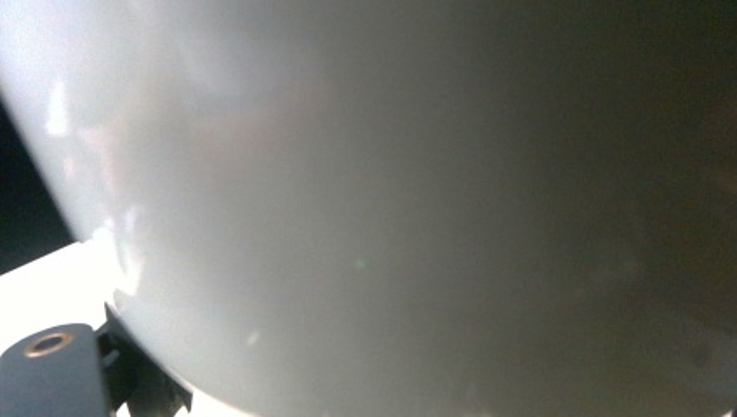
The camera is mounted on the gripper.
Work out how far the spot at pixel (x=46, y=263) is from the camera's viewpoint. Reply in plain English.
The distance from the camera to the spot at pixel (x=46, y=263) is 44.3 centimeters.
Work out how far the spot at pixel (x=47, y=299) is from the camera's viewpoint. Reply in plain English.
The distance from the camera to the spot at pixel (x=47, y=299) is 39.1 centimeters.
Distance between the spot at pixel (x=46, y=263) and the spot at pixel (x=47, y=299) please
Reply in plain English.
The Euclidean distance from the spot at pixel (x=46, y=263) to the spot at pixel (x=47, y=299) measures 7.6 centimeters.
